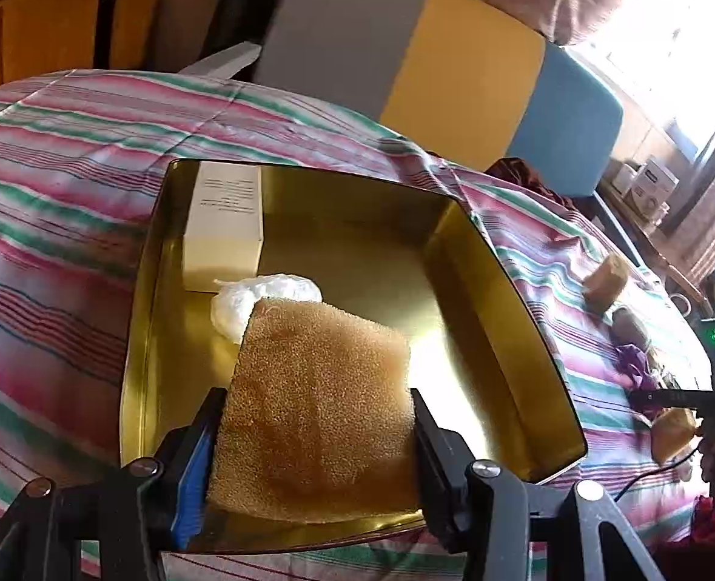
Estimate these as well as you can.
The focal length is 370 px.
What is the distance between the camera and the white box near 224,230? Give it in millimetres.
219 millimeters
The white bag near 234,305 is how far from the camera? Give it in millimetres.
197 millimeters
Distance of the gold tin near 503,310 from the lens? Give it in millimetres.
299 millimeters
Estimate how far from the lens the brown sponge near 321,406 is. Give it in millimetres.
98 millimeters
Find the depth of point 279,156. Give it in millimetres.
402 millimeters
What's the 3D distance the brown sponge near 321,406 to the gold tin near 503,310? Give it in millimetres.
241 millimeters
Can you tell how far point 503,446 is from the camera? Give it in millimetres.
248 millimeters
